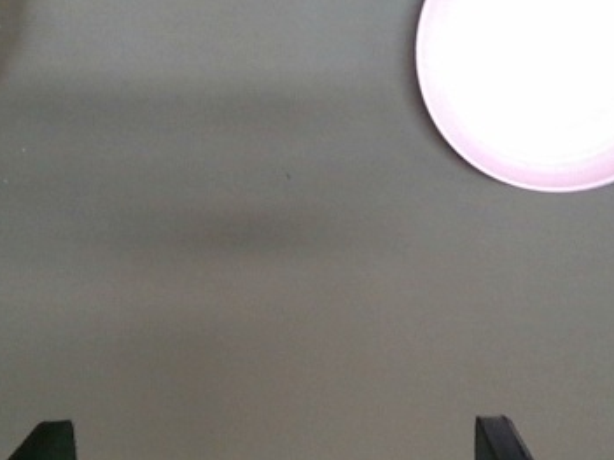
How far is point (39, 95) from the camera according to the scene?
52.4 cm

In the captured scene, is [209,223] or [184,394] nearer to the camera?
[209,223]

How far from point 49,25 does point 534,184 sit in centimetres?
37.9

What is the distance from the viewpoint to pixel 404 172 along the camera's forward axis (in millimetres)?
503

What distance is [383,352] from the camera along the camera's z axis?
547 mm

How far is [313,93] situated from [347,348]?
0.205 metres

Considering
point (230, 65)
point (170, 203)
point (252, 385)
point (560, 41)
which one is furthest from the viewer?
point (252, 385)

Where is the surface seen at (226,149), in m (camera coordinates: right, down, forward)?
(-0.061, -0.062, 0.517)

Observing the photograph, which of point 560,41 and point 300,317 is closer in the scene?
point 560,41

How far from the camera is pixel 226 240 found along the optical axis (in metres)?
0.538

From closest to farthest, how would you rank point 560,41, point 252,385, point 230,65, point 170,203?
point 560,41
point 230,65
point 170,203
point 252,385

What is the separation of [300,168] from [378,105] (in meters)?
0.076

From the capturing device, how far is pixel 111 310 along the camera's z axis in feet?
1.869

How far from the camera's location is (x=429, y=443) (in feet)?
1.850

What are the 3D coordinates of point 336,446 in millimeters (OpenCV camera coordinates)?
(25, 180, 576)

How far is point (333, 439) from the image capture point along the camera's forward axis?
57.5 cm

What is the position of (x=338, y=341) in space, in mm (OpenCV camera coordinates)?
(25, 89, 550)

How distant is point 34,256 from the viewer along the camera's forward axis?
1.853ft

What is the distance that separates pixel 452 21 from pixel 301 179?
0.159 meters

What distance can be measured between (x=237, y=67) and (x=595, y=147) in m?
0.264

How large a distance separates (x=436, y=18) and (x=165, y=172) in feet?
0.770

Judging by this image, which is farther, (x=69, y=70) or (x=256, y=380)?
(x=256, y=380)

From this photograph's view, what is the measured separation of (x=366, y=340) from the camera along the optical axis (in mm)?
546
